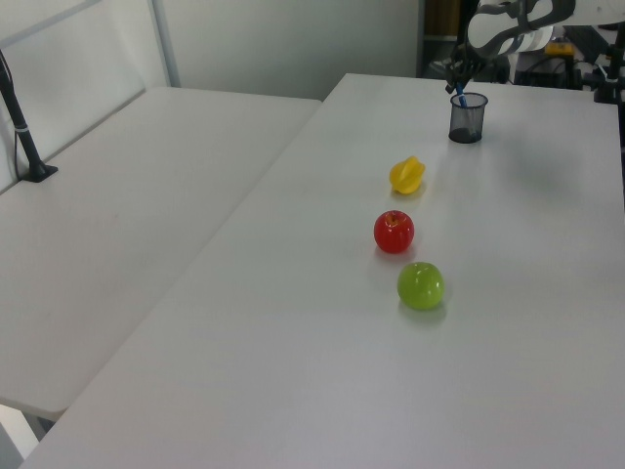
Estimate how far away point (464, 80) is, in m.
1.51
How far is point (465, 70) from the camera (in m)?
1.43
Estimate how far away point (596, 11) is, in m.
1.01
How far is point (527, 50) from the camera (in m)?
1.24
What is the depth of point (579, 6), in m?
1.02
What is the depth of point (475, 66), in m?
1.45
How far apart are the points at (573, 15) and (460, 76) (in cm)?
42.5
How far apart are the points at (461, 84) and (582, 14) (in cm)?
50.5
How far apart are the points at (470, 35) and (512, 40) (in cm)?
8.3
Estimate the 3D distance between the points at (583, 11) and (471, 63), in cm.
40.9
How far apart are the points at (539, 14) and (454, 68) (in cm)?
34.5
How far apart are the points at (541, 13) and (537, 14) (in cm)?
0.8
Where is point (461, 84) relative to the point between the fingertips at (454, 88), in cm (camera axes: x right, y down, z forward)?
1.8, -1.1, 0.4
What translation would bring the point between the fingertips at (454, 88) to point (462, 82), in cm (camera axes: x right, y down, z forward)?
2.0, -1.5, -0.1
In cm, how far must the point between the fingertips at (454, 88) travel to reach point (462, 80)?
2.7
